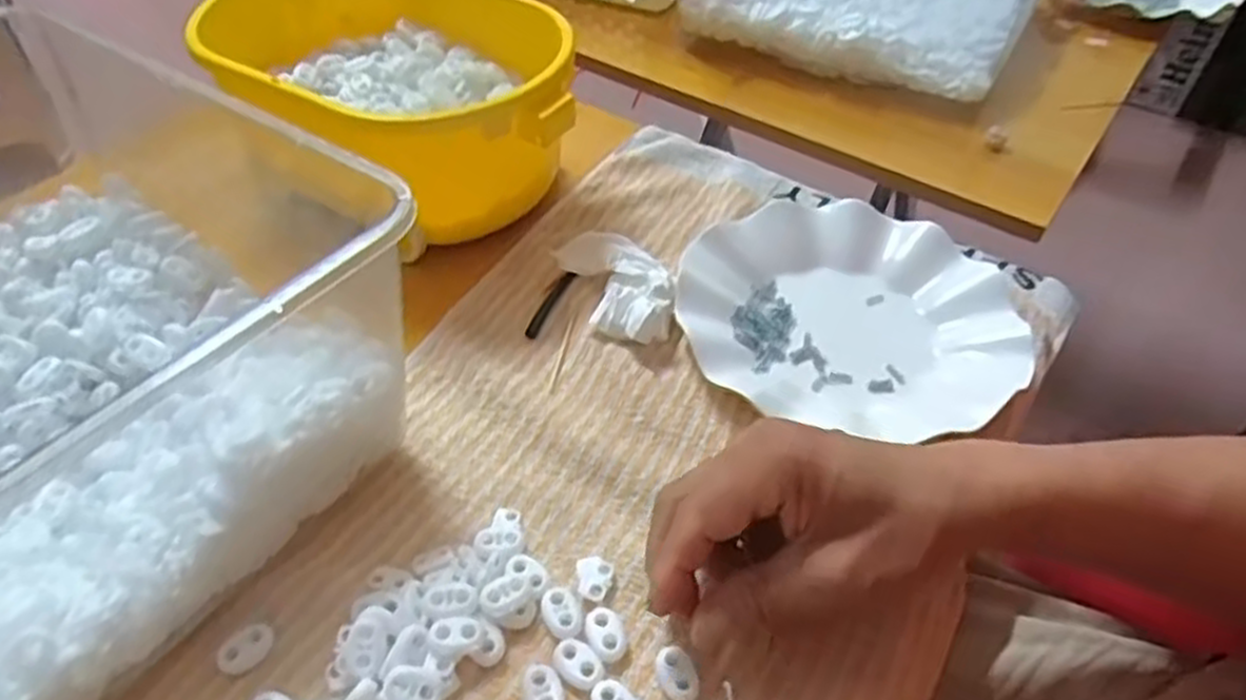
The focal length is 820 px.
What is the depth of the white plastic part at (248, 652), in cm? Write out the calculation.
Opposite edges: (220, 671), (271, 626)
Physical size ≈ 2.8 cm
Apparent size = sqrt((271 - 220)^2 + (671 - 626)^2) = 68 px
Distance from the camera = focal length * physical size / apparent size = 820 * 2.8 / 68 = 33.8 cm
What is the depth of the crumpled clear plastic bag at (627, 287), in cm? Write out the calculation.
Opposite edges: (561, 270), (668, 270)
Physical size ≈ 6.1 cm
Apparent size = 668 - 561 = 107 px
Distance from the camera = focal length * physical size / apparent size = 820 * 6.1 / 107 = 46.7 cm
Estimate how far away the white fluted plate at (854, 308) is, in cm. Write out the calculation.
Opposite edges: (677, 278), (1038, 358)
Physical size ≈ 21.1 cm
Apparent size = sqrt((1038 - 677)^2 + (358 - 278)^2) = 370 px
Distance from the camera = focal length * physical size / apparent size = 820 * 21.1 / 370 = 46.8 cm
